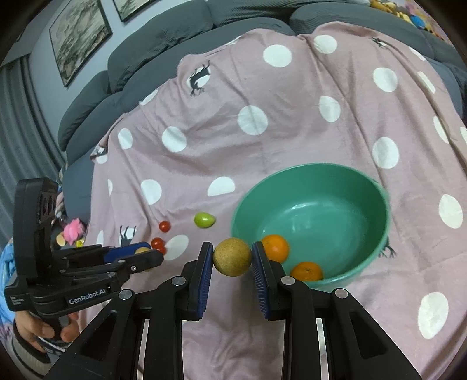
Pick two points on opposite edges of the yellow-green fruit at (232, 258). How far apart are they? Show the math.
Real span ~ 2.6 cm
Edges: (232, 237), (232, 276)
Span in the image = 276 - 237 = 39 px
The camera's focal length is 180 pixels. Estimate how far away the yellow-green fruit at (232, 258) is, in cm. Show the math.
Distance = focal length * real span / span in the image = 180 * 2.6 / 39 = 12.0 cm
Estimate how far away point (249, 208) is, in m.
0.276
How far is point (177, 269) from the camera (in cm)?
31.4
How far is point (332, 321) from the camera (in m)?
0.054
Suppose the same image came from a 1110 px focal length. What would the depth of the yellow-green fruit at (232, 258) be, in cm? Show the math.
Distance = focal length * real span / span in the image = 1110 * 2.6 / 39 = 74.0 cm
